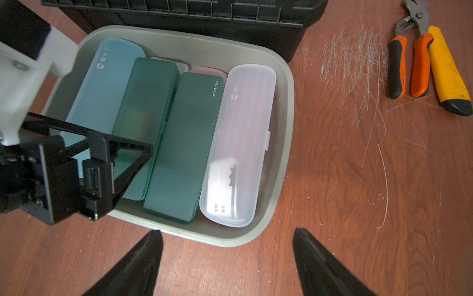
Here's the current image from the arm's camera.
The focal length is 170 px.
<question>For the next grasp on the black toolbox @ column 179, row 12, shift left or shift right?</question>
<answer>left</answer>
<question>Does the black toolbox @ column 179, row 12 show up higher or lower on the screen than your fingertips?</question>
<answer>higher</answer>
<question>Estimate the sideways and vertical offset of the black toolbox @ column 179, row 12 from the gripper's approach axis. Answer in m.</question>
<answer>left 0.069, up 0.137</answer>
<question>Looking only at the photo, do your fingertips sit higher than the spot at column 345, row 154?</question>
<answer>no</answer>
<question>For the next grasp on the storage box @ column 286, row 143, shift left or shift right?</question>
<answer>right</answer>
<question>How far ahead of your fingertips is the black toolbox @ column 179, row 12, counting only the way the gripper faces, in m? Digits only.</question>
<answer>0.203</answer>
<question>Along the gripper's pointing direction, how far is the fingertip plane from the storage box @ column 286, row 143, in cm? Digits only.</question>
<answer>12.6</answer>
